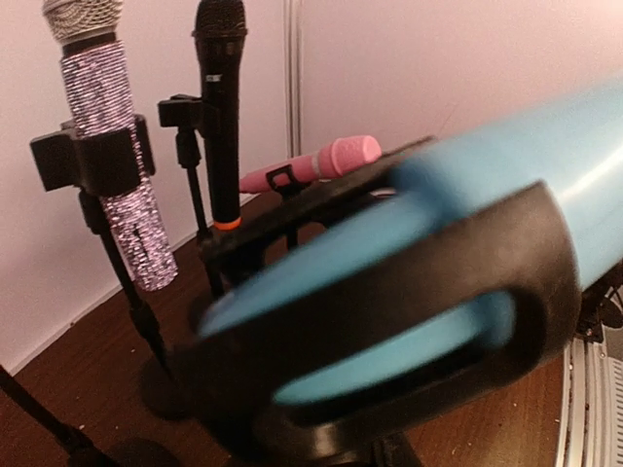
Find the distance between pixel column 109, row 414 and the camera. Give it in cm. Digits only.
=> 32
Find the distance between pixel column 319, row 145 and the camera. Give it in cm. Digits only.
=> 87
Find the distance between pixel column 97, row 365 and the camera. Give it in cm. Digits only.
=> 38
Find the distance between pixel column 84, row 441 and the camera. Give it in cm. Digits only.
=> 17
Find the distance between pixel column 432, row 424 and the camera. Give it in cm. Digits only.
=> 33
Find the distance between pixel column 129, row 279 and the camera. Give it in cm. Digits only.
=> 26
